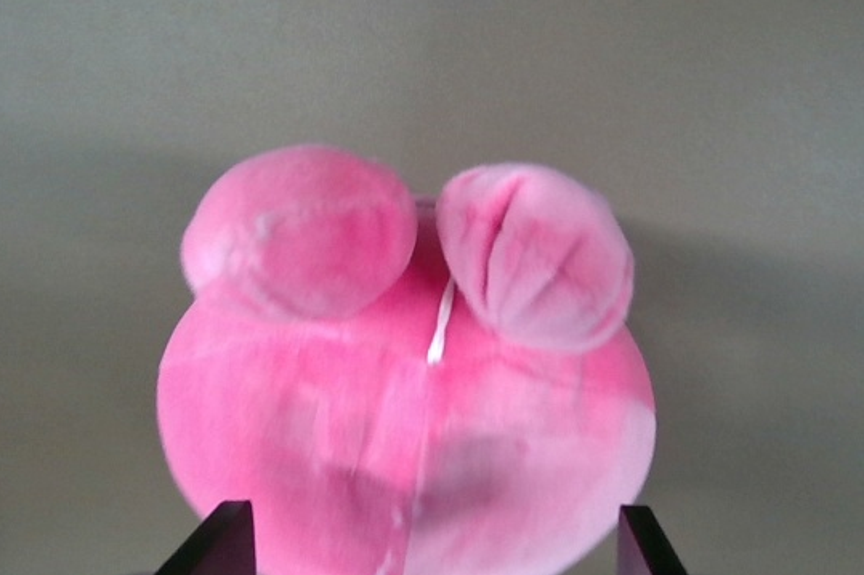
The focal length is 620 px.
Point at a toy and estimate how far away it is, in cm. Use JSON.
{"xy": [399, 370], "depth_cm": 16.7}
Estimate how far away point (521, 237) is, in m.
0.13
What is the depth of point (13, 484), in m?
0.33
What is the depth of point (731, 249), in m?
0.29
